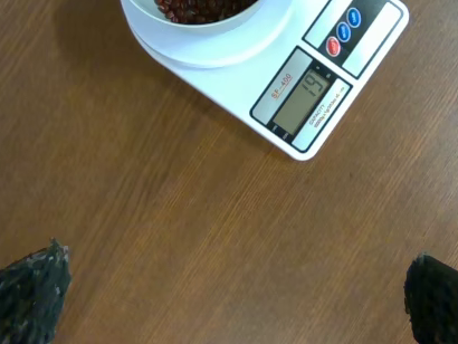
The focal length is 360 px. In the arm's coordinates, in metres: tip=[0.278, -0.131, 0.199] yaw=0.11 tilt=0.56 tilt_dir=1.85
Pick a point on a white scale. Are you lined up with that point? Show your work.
White scale: at (283, 69)
Spot straight below the gripper: (267, 208)
Offset right in the picture: about 0.012 m
Offset up in the picture: about 0.110 m
Picture right, in the arm's axes = (cos(yaw), sin(yaw)) = (cos(0.11), sin(0.11)) = (0.994, 0.110)
Picture up, in the arm's axes = (-sin(yaw), cos(yaw)) = (-0.110, 0.994)
Move = offset right * picture right + offset up * picture up = 0.012 * (0.994, 0.110) + 0.110 * (-0.110, 0.994) = (0.000, 0.111) m
Goal = tip + move = (0.278, -0.131) + (0.000, 0.111) = (0.278, -0.020) m
Distance to move = sqrt(0.000^2 + 0.111^2) = 0.111 m
Lined up (within 0.02 m)? 0.111 >= 0.02, so no
